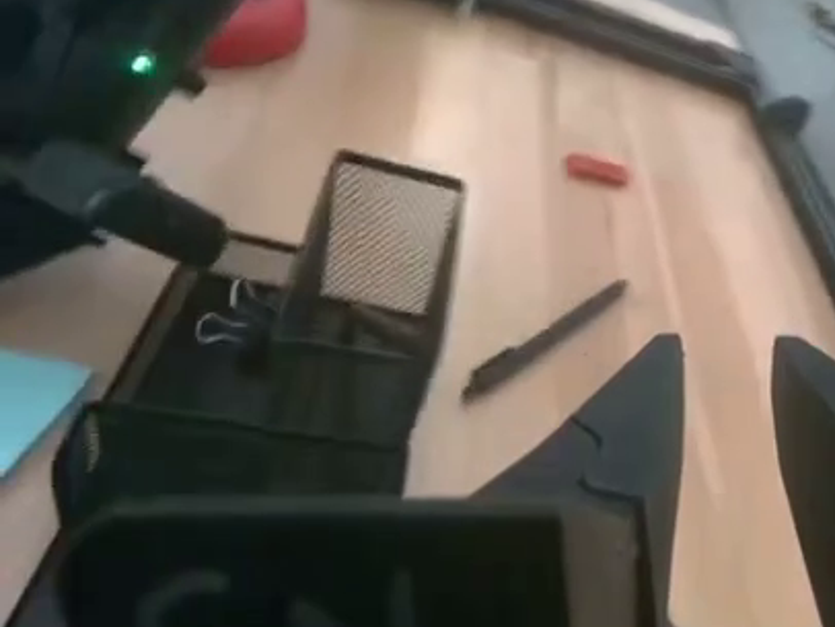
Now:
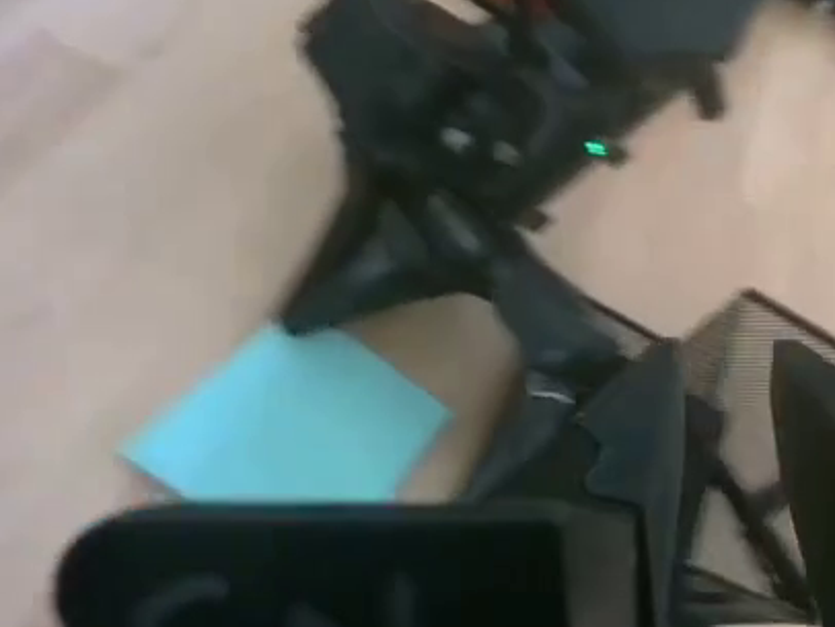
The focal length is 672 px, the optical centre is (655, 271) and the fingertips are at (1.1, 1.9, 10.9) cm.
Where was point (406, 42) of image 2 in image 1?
out of view
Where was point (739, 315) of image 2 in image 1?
[339, 179]
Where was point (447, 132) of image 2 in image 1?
out of view
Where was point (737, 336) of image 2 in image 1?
[339, 195]
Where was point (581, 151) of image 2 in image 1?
[128, 73]
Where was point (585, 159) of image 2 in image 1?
[144, 86]
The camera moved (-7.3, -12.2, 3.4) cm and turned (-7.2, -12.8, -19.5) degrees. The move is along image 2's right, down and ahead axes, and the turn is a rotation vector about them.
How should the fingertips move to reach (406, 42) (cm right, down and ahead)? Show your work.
In image 1: out of view, so can't triangulate
Depth by eye ≈ 19.5 cm
Right of the camera = (x - centre x) · depth / focal length = (406 - 655) · 19.5 / 672 = -7.2 cm
Down from the camera = (y - centre y) · depth / focal length = (42 - 271) · 19.5 / 672 = -6.6 cm
From the fingertips = (right, down, depth) - fingertips = (-7.2, -6.6, 19.5) - (1.1, 1.9, 10.9) = (-8.3, -8.5, 8.6) cm
Between the fingers? no
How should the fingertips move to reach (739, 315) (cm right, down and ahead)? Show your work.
In image 1: (339, 179)
Lens distortion: small
With the camera's turn undone = (339, 179) rotated by (7.2, 12.8, 19.5) degrees = (557, 29)
Shift in y = 29 - 315 = -286 px
Pixels from centre = 29 - 271 = -242 px
Depth = (focal length · move down - pixels from centre · move ahead) / shift = (672 · (-12.2) - (-242) · 3.4) / (-286) = (-8198.4 - (-822.8)) / (-286) = -7375.6 / (-286) = 25.8 cm
Right of the camera = (x - centre x) · depth / focal length = (739 - 655) · 25.8 / 672 = 3.2 cm
Down from the camera = (y - centre y) · depth / focal length = (315 - 271) · 25.8 / 672 = 1.7 cm
From the fingertips = (right, down, depth) - fingertips = (3.2, 1.7, 25.8) - (1.1, 1.9, 10.9) = (2.1, -0.2, 14.9) cm
Between the fingers? no
